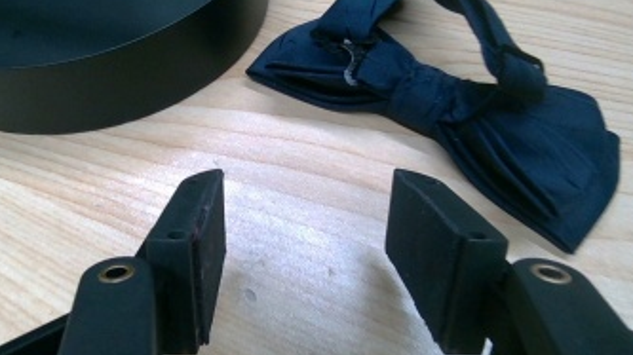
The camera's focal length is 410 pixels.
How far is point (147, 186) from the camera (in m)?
0.13
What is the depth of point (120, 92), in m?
0.13
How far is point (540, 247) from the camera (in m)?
0.12
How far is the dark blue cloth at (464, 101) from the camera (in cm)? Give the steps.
Actual span ≈ 10.1 cm
Edges: (318, 21), (614, 184)
Span in the image = √((614 - 318)² + (184 - 21)²) = 338 px
Distance = focal length × actual span / span in the image = 410 × 10.1 / 338 = 12.3 cm
